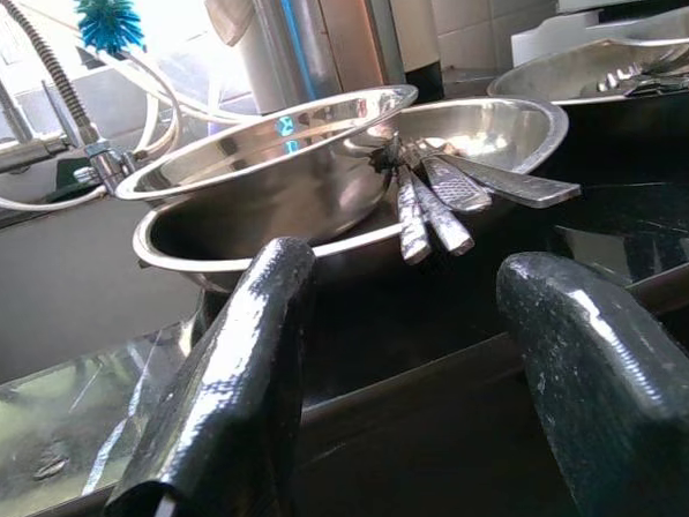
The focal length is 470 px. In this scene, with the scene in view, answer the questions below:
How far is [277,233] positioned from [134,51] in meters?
0.371

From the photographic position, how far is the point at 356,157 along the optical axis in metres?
0.187

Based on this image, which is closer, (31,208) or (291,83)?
(291,83)

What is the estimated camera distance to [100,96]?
1.786 ft

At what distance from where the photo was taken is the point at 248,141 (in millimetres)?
264

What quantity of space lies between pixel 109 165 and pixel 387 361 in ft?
1.255

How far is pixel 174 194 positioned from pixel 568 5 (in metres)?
0.492

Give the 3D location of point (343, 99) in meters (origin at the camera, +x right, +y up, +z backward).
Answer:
(-0.001, 0.087, -0.254)

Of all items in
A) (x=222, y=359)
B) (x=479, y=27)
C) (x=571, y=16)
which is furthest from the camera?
(x=479, y=27)

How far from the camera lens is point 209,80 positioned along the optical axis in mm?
558

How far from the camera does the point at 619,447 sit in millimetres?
61

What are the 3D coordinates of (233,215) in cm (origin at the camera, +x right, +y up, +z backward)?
(-4.6, 1.8, -19.1)

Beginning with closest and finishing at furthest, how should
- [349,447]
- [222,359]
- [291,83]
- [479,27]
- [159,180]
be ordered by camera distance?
[222,359], [349,447], [159,180], [291,83], [479,27]

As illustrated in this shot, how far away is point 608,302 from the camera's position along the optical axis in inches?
2.65

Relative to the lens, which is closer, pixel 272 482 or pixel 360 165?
pixel 272 482

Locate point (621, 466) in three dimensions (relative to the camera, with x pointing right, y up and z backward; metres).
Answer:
(0.036, -0.027, -0.061)

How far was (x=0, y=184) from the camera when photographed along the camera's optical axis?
0.537 m

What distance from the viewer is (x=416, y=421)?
0.399ft

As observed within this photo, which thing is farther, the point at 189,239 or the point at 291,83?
the point at 291,83

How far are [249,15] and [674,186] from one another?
0.404m

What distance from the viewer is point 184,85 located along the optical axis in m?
0.553

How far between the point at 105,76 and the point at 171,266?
48.9 cm

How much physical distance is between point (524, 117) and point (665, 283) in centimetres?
11.0
